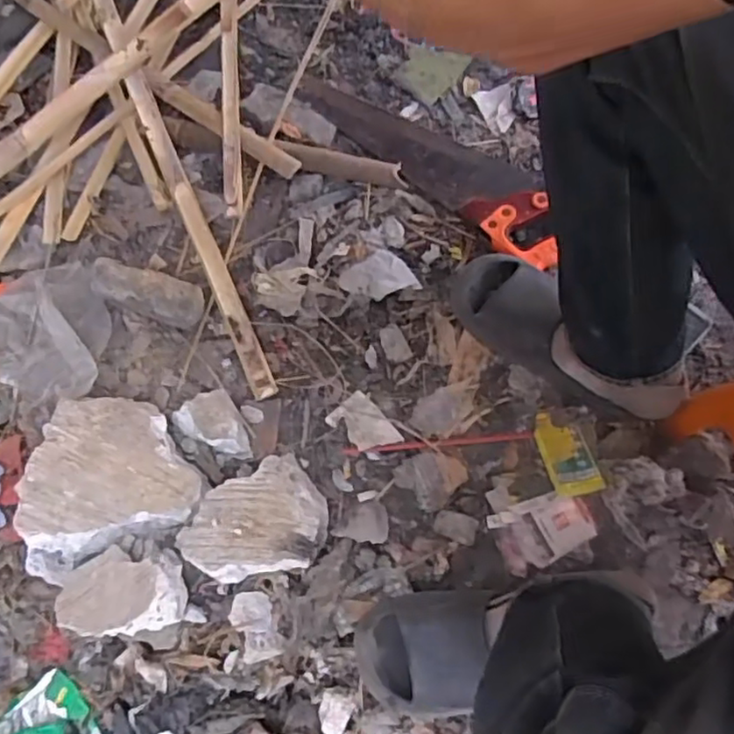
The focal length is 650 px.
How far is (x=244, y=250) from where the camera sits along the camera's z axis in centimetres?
90.3

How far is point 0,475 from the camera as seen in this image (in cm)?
83.5

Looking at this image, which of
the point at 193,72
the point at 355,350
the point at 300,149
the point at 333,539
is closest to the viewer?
the point at 333,539

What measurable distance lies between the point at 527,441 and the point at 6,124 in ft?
3.074

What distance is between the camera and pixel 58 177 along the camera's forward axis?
3.162ft

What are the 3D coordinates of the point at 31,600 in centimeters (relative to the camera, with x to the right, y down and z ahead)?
(-42.0, 29.2, 81.5)

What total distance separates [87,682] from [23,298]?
514 mm

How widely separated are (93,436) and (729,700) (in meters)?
0.721

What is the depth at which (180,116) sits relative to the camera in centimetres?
96.4

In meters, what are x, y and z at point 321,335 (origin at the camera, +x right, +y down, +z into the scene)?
(-0.060, -0.041, 0.850)

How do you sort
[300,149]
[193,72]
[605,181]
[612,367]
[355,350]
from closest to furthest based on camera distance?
[605,181], [612,367], [355,350], [300,149], [193,72]

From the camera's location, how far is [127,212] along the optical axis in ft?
3.165

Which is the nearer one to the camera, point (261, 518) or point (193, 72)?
point (261, 518)

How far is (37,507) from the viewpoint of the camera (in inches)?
30.79

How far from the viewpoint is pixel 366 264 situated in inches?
33.12

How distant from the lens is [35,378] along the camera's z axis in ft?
2.834

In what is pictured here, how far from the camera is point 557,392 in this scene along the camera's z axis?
79.3 centimetres

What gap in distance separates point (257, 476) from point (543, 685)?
17.94 inches

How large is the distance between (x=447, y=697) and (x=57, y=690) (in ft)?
1.499

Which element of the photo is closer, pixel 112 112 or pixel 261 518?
pixel 261 518

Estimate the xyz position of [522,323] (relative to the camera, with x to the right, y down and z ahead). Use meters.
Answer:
(0.183, -0.051, 0.766)

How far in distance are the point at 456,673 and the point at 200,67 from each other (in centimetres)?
95.6
